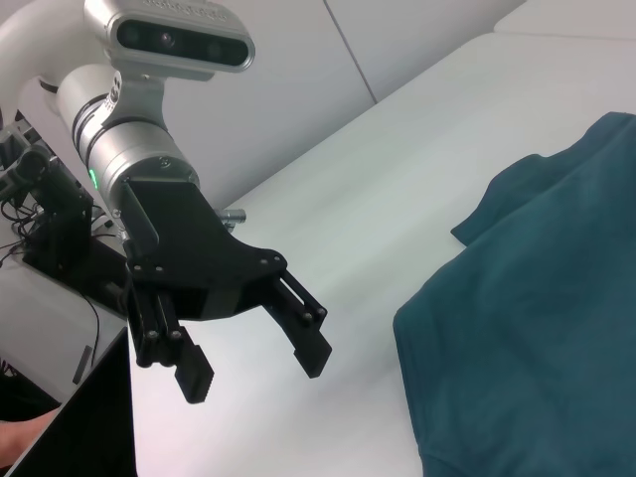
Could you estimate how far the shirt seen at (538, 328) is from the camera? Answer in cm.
36.4 cm

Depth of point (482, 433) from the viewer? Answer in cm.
33.0 cm

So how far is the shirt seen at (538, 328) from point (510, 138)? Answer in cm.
25.6 cm

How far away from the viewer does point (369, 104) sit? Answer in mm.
863 mm

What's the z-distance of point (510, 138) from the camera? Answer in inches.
22.4 in

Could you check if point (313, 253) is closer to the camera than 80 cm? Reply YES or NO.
YES

